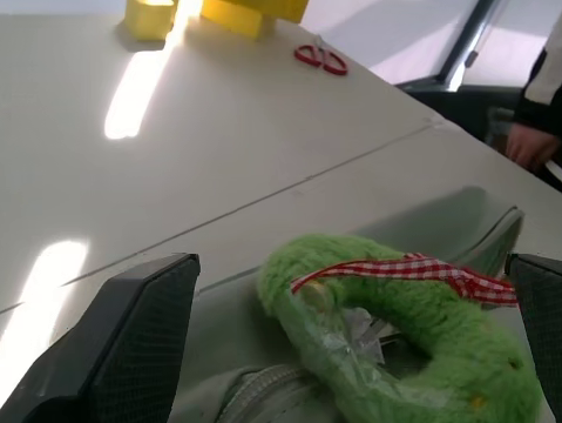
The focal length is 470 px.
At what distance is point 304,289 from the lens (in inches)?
6.14

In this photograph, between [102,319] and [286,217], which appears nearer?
[102,319]

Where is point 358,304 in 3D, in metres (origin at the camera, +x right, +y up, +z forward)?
(0.028, -0.034, 0.163)

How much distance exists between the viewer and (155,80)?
544 mm

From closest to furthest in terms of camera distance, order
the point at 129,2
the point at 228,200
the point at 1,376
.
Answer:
the point at 1,376 → the point at 228,200 → the point at 129,2

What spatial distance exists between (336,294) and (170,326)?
84 mm

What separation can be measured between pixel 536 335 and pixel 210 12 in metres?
0.73

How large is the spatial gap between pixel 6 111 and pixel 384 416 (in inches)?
16.46

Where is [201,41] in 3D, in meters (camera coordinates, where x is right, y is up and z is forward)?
(-0.112, 0.241, 0.679)

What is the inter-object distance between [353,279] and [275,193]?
286mm

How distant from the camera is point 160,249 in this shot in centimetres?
34.6

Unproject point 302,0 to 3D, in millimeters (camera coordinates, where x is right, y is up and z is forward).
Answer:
(32, 312, 698)

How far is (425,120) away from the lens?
734mm

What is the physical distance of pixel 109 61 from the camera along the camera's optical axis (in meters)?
0.55

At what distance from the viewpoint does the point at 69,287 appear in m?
0.30

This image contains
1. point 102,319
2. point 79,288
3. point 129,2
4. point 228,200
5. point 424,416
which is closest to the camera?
point 102,319

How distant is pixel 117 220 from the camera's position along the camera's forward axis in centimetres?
35.7

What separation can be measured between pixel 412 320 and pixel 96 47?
53.1 centimetres

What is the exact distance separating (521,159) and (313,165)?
0.47 m

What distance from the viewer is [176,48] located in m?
0.63

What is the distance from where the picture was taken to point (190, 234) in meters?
0.37

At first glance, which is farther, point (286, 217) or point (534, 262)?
point (286, 217)
